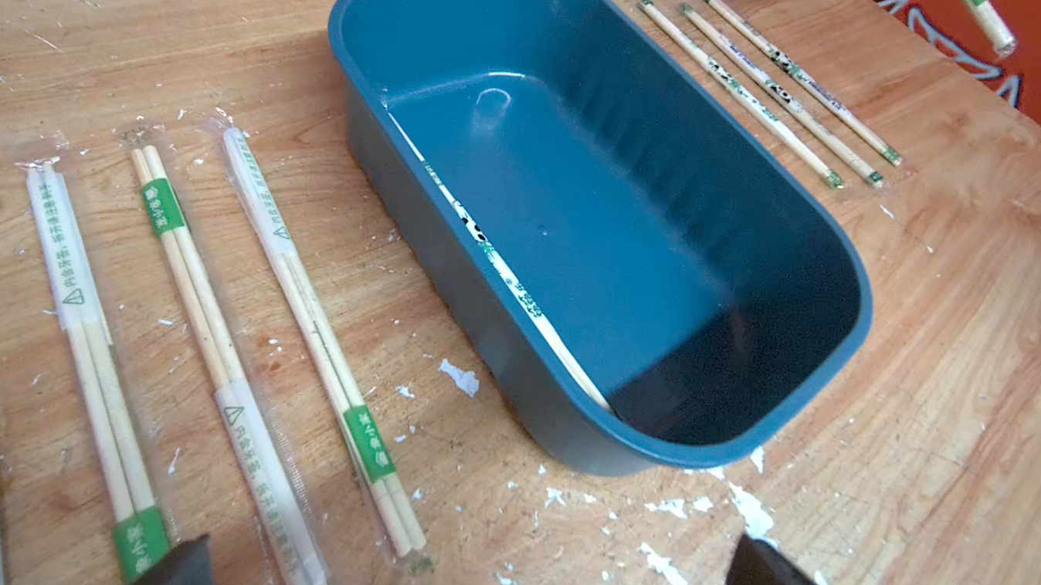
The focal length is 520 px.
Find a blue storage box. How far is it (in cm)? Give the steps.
Location: (691, 270)
Edge pixels: (439, 291), (723, 110)
Apparent size = √((723 - 439)² + (291 - 110)²) = 337 px
Actual size ≈ 16.5 cm
Depth = focal length × actual size / apparent size = 520 × 16.5 / 337 = 25.5 cm
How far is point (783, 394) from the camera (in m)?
0.18
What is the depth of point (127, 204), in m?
0.23
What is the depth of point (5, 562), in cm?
15.7
